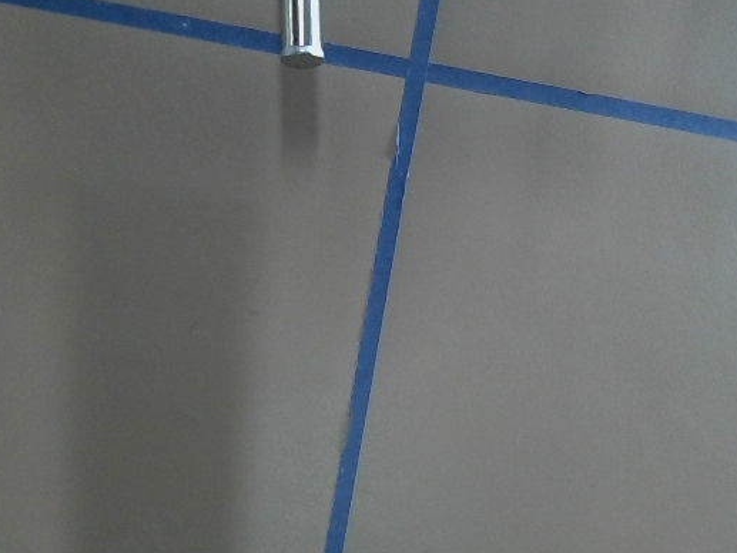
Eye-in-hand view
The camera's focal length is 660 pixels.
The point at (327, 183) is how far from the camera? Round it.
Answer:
~34 centimetres
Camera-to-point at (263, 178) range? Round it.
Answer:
~34 centimetres
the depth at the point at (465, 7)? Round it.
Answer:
~33 centimetres
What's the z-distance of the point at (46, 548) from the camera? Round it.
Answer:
~36 centimetres
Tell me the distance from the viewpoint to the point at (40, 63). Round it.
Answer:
~33 centimetres
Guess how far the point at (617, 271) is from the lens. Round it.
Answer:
~35 centimetres
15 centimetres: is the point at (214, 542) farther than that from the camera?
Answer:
yes
